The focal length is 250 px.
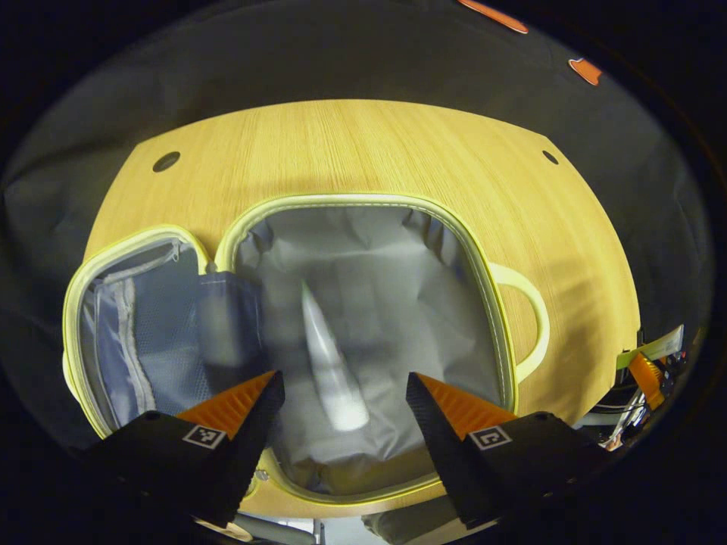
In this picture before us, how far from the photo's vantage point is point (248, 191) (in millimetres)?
278

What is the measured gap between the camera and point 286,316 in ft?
0.72

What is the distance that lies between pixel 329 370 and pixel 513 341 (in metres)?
0.23

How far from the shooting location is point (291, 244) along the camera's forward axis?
0.784 ft

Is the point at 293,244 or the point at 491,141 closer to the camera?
the point at 293,244

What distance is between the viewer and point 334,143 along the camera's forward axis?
330mm

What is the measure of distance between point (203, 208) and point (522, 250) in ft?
1.51

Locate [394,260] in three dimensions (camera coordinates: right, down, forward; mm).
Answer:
(33, -15, 261)

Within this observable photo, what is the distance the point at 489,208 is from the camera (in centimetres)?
32.6

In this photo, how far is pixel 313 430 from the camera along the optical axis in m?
0.18

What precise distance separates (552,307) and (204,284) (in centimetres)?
43.2

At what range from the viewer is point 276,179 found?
29.1cm

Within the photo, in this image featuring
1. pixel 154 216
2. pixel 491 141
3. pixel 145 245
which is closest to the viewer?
pixel 145 245

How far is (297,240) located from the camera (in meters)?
0.24

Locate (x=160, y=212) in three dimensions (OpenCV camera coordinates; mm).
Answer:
(-291, -103, 250)

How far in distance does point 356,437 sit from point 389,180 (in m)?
0.36
